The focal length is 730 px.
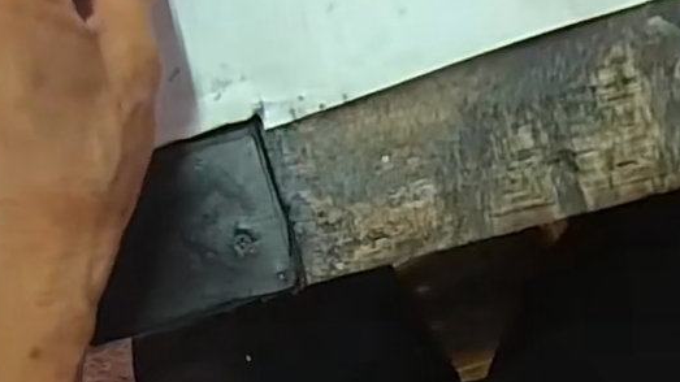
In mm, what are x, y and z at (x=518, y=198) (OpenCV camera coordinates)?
(59, 3, 256)

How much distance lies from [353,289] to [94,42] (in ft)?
0.62

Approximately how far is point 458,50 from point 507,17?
1.8cm

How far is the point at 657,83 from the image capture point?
0.831 ft

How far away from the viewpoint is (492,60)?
25.3 cm

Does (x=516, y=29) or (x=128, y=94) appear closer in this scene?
(x=128, y=94)

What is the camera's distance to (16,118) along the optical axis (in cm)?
18.5

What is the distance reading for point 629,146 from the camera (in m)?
0.26

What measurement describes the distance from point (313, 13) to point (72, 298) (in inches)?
4.79

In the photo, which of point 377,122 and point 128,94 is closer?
point 128,94

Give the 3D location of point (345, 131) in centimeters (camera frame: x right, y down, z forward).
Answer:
(0.1, -2.0, 25.5)

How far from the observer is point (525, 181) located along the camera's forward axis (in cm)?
25.5

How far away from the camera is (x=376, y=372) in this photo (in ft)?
1.15

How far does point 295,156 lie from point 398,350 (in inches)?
5.50

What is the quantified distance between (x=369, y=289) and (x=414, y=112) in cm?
12.1

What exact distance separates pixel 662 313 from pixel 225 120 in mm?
233

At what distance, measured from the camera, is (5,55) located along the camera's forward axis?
17.9 centimetres

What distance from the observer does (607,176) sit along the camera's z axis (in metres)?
0.26

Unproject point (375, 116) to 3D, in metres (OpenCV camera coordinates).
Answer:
(0.011, -0.025, 0.254)

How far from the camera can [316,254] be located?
257mm
